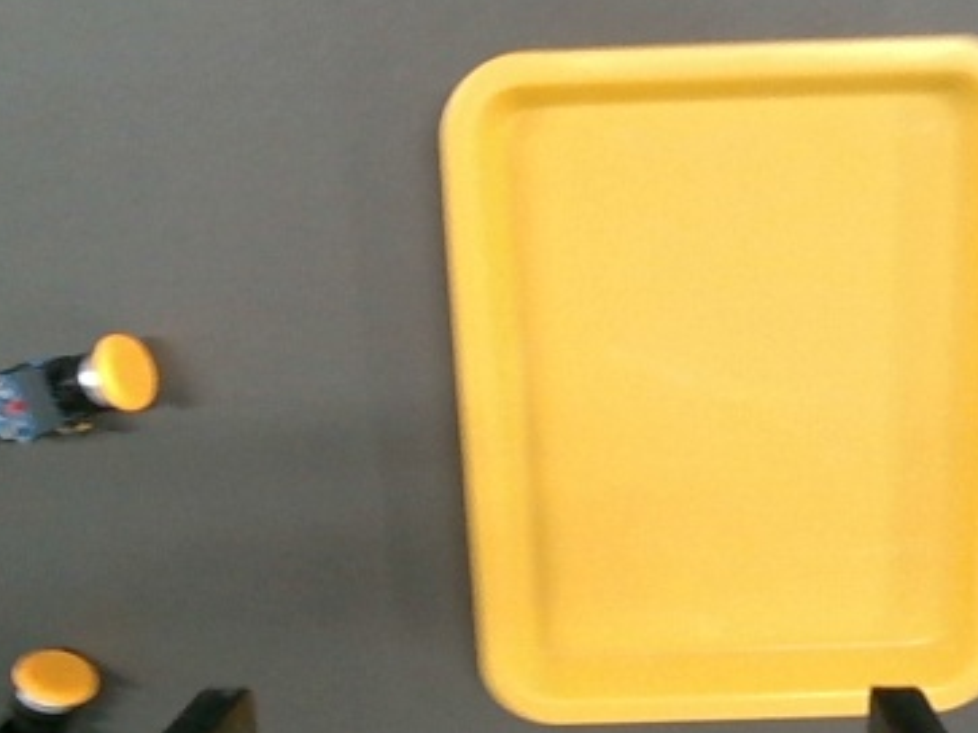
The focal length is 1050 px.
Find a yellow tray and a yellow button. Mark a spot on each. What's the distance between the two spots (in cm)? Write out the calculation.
Yellow tray: pixel (739, 260), depth ≈ 50.7 cm
Yellow button: pixel (55, 677), depth ≈ 54.7 cm
Difference across the image ≈ 41.7 cm
Depth difference = 54.7 - 50.7 = 4.0 cm
Distance = √(difference across the image² + depth difference²) = √(41.7² + 4.0²) = 41.9 cm
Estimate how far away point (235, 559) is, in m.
0.55
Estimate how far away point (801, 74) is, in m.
0.46
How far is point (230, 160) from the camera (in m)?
0.50
